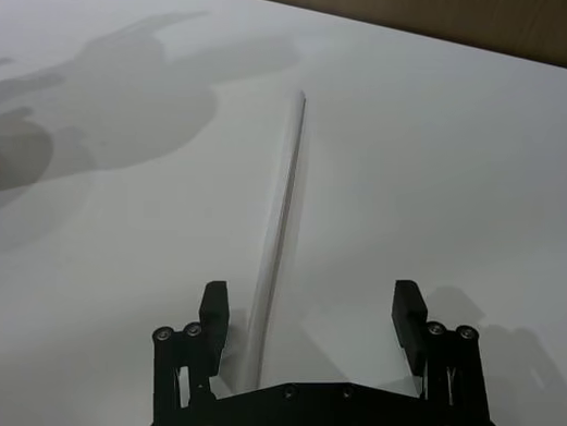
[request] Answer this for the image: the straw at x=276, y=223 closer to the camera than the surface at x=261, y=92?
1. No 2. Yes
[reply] 2. Yes
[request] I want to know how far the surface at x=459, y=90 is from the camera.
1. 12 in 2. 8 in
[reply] 1. 12 in
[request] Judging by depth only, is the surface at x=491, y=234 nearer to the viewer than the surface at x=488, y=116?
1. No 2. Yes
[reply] 2. Yes
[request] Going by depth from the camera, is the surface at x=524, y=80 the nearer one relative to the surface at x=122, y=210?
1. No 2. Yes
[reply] 1. No
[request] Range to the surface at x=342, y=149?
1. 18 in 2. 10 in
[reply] 2. 10 in
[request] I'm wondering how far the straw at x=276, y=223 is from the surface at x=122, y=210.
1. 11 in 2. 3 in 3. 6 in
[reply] 2. 3 in
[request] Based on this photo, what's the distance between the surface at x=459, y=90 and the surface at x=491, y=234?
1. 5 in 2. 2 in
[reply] 1. 5 in
